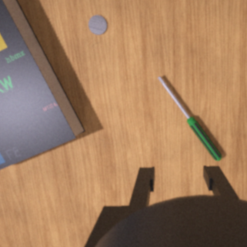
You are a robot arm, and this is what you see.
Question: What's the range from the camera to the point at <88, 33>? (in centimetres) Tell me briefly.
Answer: The point at <88, 33> appears at a camera distance of 29.7 centimetres.

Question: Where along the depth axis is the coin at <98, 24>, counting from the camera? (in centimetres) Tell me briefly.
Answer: In camera coordinates, the coin at <98, 24> has a depth of 29.0 centimetres.

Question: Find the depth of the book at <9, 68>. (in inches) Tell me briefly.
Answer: The book at <9, 68> lies at roughly 11.7 inches from the camera.

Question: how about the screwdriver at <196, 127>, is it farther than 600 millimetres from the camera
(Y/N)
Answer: N

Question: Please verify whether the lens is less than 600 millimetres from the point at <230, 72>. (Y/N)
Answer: Y

